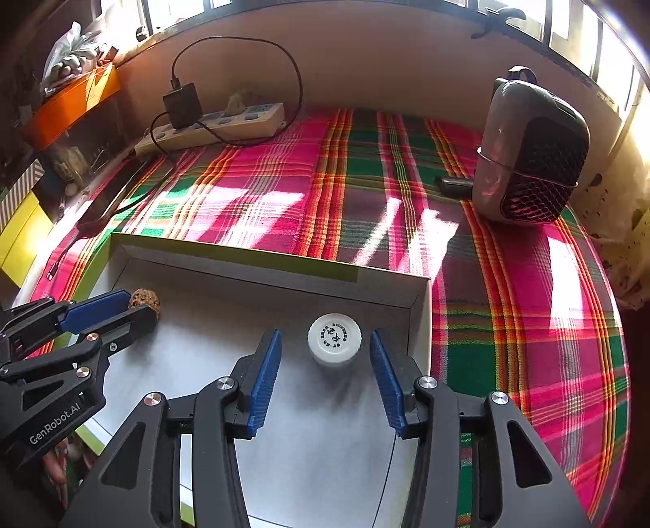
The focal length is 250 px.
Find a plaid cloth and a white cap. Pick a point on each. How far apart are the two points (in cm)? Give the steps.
Plaid cloth: at (527, 321), depth ≈ 13.5 cm
White cap: at (335, 334), depth ≈ 12.0 cm
Difference in the image plane ≈ 14.3 cm
Depth difference = 13.5 − 12.0 = 1.5 cm
Straight-line distance = √(difference in the image plane² + depth difference²) = √(14.3² + 1.5²) = 14.4 cm
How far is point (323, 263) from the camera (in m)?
0.126
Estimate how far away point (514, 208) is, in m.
0.160
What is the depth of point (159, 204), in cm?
21.9
